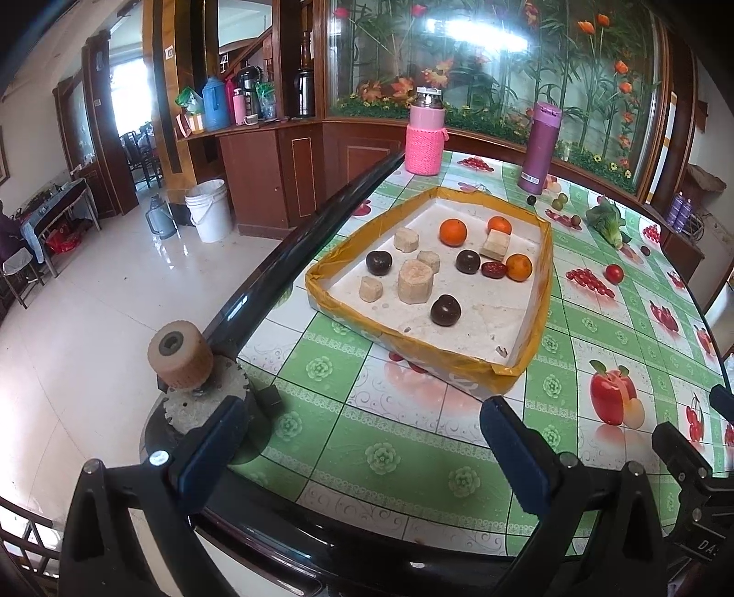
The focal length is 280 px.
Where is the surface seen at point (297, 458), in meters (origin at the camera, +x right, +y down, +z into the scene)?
(-0.043, 0.094, 0.167)

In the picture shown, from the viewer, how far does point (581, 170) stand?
94.1 centimetres

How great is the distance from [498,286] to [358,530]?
10.50 inches

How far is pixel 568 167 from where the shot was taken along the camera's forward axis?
36.90 inches

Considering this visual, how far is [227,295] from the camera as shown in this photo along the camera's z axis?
53.55 inches

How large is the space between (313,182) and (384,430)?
155.9 cm

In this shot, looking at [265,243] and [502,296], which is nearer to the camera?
[502,296]

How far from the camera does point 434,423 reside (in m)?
0.185

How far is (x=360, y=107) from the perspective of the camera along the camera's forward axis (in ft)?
3.794

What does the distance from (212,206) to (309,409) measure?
5.884 feet

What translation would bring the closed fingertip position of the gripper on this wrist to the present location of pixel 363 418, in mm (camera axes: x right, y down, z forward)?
(1, 36, 58)

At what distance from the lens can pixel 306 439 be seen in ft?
0.580

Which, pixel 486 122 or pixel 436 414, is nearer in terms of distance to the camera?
pixel 436 414

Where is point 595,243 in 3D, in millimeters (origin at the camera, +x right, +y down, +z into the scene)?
(445, -139, 388)

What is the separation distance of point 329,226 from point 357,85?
129.3 cm

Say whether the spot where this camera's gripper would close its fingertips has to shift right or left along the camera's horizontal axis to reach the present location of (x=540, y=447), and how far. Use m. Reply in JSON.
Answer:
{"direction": "right", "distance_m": 0.054}

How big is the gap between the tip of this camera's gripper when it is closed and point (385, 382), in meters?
0.081

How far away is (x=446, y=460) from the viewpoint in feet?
0.544

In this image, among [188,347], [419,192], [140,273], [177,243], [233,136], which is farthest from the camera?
[177,243]

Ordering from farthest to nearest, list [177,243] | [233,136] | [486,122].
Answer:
[177,243], [233,136], [486,122]

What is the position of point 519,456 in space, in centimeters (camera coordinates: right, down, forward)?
(4.8, 4.3, 6.9)

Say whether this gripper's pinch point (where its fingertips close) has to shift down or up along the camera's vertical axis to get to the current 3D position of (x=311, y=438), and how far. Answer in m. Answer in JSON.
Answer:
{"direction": "down", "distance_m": 0.048}

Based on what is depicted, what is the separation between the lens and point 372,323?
193mm

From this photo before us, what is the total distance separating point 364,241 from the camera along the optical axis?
0.291m

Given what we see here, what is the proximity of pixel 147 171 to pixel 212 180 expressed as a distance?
2.784 metres

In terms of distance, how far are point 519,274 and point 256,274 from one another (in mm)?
295

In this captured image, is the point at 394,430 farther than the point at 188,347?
Yes
